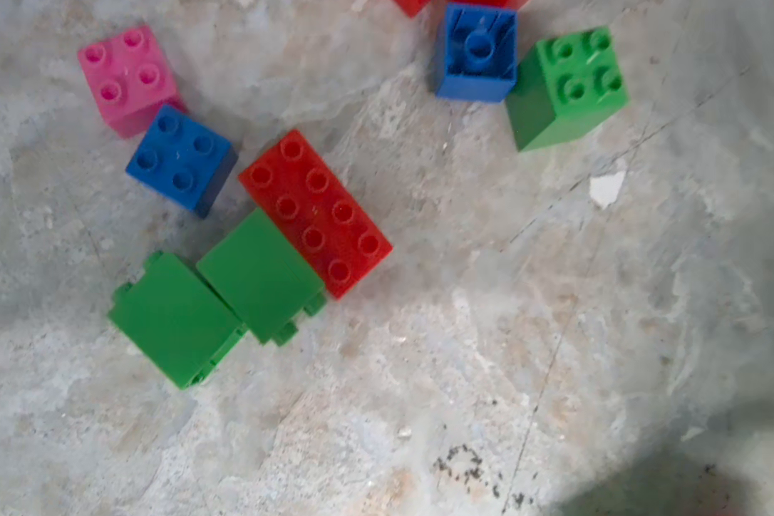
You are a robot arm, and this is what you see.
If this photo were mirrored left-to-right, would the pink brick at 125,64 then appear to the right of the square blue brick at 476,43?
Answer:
yes
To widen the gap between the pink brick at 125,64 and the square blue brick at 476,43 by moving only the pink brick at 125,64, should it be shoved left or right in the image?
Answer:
left
